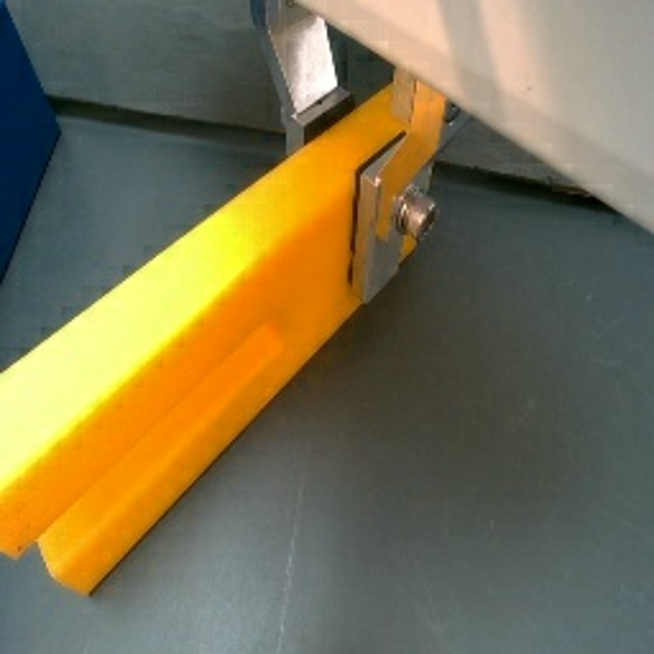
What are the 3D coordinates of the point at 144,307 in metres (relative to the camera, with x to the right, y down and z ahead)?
(-0.043, -0.004, 0.098)

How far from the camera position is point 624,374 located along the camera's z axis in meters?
0.147

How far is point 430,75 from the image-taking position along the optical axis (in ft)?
0.235

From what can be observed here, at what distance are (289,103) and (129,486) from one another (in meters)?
0.101

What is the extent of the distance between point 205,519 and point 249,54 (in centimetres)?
16.5

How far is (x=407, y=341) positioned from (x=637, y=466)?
0.265ft

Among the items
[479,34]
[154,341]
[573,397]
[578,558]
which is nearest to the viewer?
[479,34]

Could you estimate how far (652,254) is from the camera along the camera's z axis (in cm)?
17.6

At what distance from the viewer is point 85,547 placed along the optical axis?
0.106 metres

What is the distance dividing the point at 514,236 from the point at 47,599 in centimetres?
20.0

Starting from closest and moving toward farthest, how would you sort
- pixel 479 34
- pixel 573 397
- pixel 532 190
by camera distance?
1. pixel 479 34
2. pixel 573 397
3. pixel 532 190

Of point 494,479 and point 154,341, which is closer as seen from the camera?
point 154,341

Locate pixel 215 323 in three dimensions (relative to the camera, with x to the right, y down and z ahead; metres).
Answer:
(-0.027, -0.001, 0.103)

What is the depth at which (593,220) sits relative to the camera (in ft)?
0.609

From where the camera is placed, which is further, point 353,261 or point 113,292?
point 353,261

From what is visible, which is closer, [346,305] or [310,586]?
[310,586]

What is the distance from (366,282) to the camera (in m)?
0.141

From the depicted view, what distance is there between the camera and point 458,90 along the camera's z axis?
69 millimetres

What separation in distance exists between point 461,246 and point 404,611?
11.6cm

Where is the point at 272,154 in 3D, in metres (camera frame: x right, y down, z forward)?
(-0.024, -0.068, 0.207)

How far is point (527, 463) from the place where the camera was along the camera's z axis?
131 millimetres

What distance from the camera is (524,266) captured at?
172 millimetres

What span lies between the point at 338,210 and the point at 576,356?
102mm
